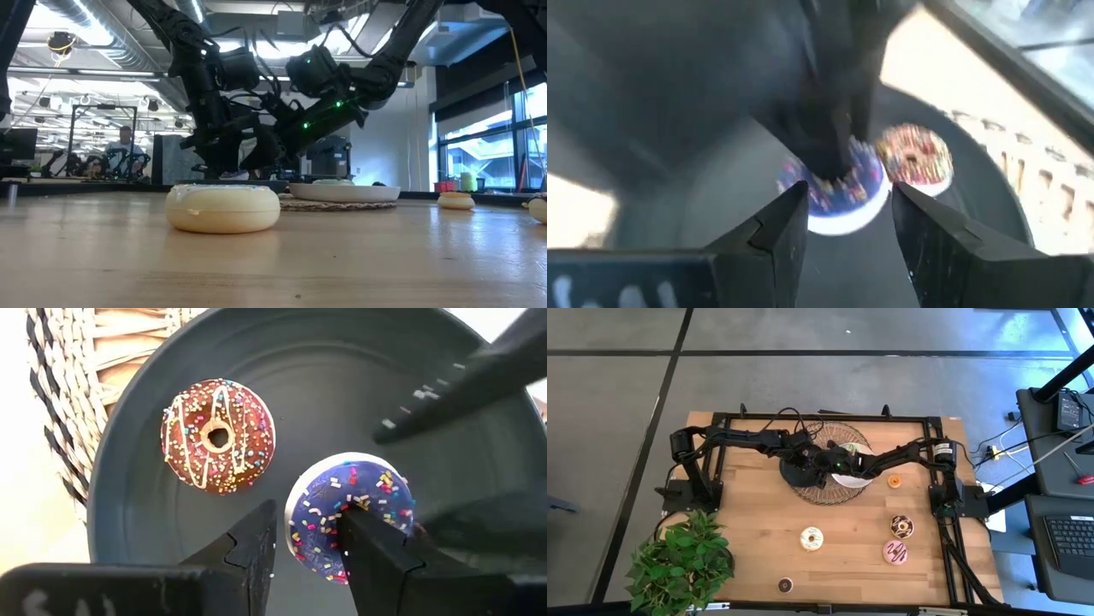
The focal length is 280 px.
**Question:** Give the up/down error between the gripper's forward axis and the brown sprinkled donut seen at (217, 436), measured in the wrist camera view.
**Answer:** I'd say 2.6 centimeters up.

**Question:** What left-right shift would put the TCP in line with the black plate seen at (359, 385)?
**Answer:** Approximately 3.0 centimeters right.

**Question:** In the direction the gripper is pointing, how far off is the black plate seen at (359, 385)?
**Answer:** 4.2 centimeters.

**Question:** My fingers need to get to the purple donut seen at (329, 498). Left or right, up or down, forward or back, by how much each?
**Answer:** 0.8 centimeters right, 1.3 centimeters up and 1.2 centimeters back to get there.

